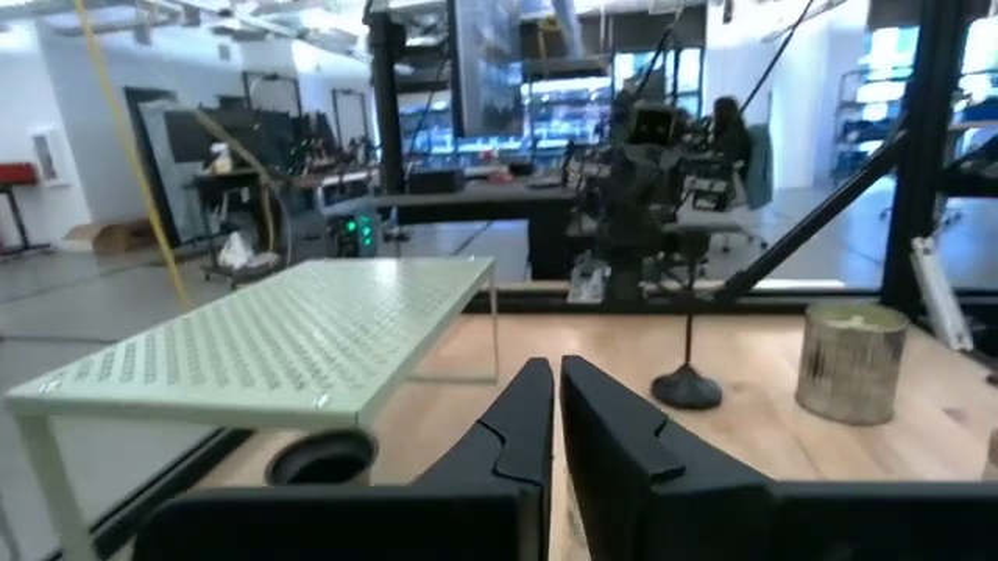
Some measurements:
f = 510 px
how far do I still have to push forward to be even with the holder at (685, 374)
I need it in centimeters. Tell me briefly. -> Roughly 34.8 centimetres ahead of the tips.
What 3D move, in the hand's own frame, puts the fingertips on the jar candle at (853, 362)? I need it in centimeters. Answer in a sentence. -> Go 28.8 centimetres to the right, 15.2 centimetres down and 28.3 centimetres forward.
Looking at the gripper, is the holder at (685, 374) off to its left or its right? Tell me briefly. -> Right, that's it.
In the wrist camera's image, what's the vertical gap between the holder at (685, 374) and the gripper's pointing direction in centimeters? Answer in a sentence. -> Shift 20.1 centimetres down to line up.
